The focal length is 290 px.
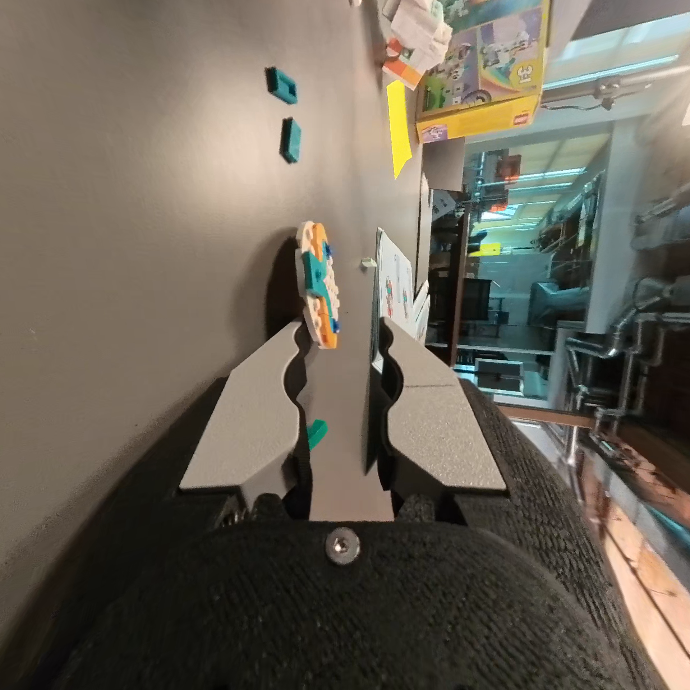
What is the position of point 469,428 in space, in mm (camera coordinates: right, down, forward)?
(33, 22, 76)

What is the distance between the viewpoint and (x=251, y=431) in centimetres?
7.6

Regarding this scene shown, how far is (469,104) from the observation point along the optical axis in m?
0.359

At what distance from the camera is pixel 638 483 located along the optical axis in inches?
132.69

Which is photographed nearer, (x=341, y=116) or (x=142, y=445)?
(x=142, y=445)

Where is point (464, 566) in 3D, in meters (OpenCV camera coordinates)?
(0.020, 0.036, 0.048)

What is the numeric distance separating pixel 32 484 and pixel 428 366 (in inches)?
4.09

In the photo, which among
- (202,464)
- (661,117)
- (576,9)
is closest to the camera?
(202,464)

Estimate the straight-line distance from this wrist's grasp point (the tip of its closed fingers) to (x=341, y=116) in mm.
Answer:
130

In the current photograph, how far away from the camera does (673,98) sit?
127.59 inches

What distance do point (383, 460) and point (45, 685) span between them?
1.069 feet

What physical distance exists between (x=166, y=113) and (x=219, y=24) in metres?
0.043

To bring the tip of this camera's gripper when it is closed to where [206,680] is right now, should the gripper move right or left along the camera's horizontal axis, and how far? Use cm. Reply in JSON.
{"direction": "left", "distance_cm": 1.8}

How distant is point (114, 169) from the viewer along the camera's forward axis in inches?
2.73

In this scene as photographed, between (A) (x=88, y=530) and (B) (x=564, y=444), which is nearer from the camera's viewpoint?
(A) (x=88, y=530)

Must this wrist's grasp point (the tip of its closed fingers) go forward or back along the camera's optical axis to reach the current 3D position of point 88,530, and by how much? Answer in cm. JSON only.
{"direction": "back", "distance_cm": 8.3}

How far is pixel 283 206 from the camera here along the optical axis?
0.434 feet

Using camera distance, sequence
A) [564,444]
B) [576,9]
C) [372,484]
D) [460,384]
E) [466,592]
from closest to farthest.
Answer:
[466,592] < [460,384] < [576,9] < [372,484] < [564,444]

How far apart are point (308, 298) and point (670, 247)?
5.718m

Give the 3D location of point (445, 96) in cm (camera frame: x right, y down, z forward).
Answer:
(12.9, -31.7, 37.0)

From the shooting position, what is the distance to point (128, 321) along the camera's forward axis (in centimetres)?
7.5

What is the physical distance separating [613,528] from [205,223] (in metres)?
6.577

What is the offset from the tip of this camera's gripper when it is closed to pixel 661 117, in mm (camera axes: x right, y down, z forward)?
(3749, -2683, 3280)

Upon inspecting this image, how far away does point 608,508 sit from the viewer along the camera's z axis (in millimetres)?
4497

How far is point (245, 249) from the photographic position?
0.112m

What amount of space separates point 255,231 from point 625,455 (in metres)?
5.379
